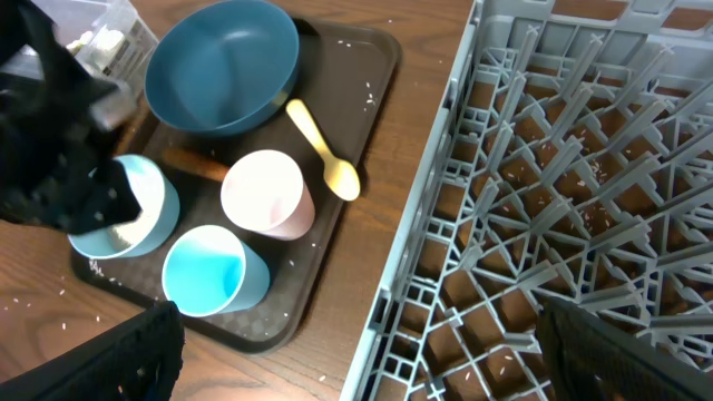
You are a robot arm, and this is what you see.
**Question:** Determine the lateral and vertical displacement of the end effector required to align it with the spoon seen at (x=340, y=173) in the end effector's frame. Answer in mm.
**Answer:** 16 millimeters to the left, 65 millimeters down

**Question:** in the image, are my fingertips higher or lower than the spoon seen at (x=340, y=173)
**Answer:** lower

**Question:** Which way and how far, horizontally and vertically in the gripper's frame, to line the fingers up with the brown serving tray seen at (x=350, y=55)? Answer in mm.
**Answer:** 7 millimeters to the left, 46 millimeters up

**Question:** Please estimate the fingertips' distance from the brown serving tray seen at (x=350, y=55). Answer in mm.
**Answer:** 435 millimeters

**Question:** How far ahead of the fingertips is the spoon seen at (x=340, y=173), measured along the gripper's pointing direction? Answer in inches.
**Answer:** 11.5 inches

